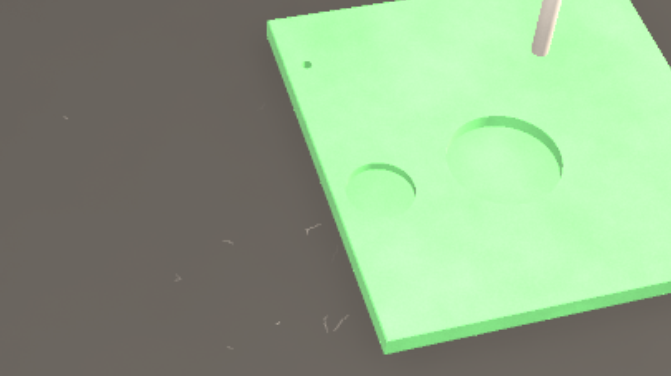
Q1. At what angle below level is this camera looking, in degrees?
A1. 50

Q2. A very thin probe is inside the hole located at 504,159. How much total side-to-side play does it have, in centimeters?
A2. 4.5

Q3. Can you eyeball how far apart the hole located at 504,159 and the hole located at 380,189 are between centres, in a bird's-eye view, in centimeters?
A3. 5.2

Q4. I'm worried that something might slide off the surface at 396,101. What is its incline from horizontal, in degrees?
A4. 0

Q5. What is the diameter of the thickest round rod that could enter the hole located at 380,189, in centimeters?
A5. 2.7

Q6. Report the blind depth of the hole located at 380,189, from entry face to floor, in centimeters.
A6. 0.4

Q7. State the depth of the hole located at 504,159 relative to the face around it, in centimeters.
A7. 0.6

